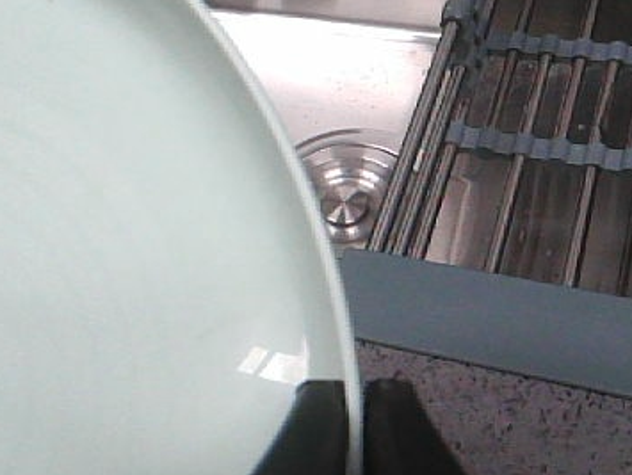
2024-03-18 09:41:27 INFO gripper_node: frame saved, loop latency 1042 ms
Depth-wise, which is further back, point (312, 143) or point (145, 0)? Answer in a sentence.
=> Seen from the camera, of point (312, 143) and point (145, 0) the further one is point (312, 143).
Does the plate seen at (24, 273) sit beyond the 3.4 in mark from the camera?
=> Yes
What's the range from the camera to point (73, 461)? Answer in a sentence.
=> From the viewpoint of this photo, point (73, 461) is 5.8 in away.
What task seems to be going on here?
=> A plate is being handled by a gripper at a kitchen sink, perhaps to wash it or put it on the rack.
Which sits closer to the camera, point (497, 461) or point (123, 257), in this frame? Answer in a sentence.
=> In the comparison between point (497, 461) and point (123, 257), the closer to the camera is point (123, 257).
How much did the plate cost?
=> Can't tell from the photo.
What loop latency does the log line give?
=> 1042 ms
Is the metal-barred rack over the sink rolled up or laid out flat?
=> The rack is laid out flat over part of the sink.
